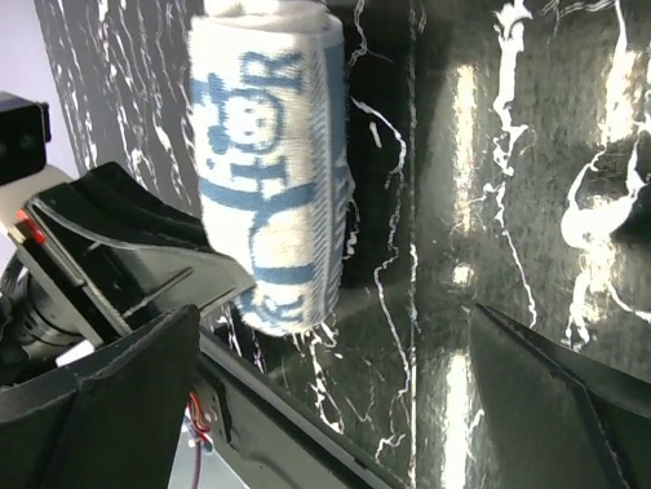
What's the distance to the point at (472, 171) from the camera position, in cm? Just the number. 19.2
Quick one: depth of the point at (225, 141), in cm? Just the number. 20.6
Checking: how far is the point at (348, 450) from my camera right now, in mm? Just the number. 336
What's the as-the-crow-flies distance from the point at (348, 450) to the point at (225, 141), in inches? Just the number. 9.0
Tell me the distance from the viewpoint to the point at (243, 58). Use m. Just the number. 0.185
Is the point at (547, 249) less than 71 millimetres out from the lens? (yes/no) no
